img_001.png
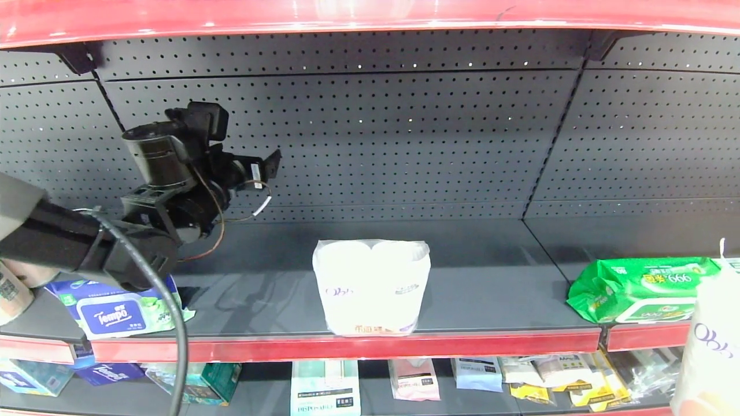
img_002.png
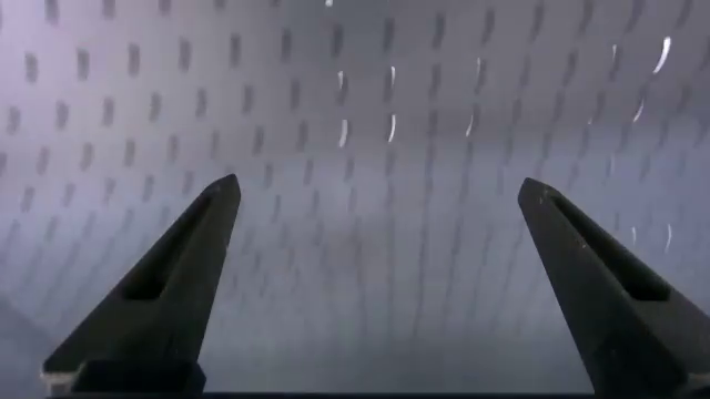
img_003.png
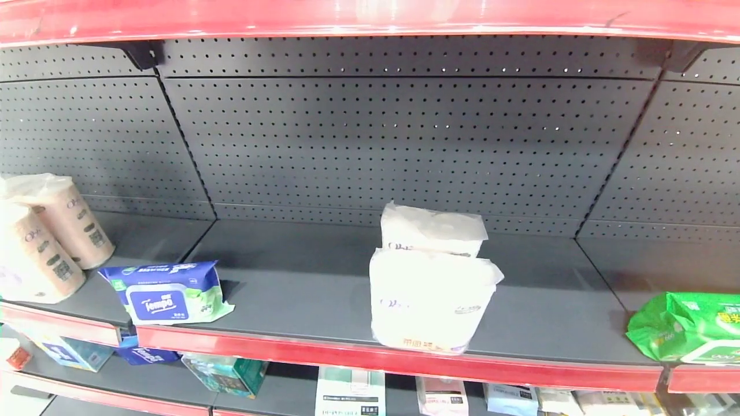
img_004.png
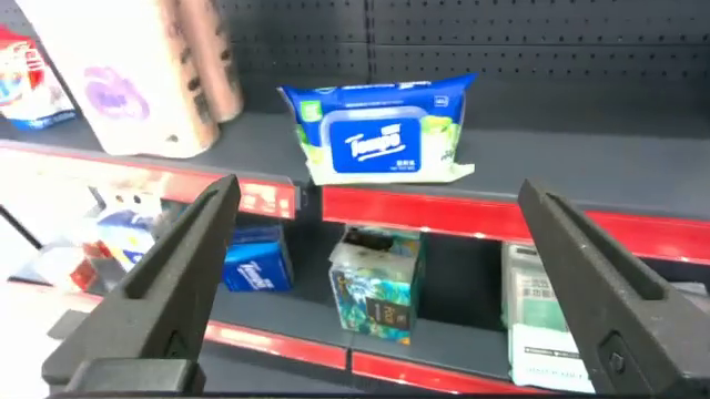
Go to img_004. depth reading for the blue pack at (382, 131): 37.2 cm
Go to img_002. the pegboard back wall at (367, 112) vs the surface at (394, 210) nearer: the pegboard back wall at (367, 112)
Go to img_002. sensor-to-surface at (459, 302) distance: 34.0 cm
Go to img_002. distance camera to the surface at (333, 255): 29.6 cm
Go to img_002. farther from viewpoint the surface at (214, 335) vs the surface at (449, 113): the surface at (214, 335)
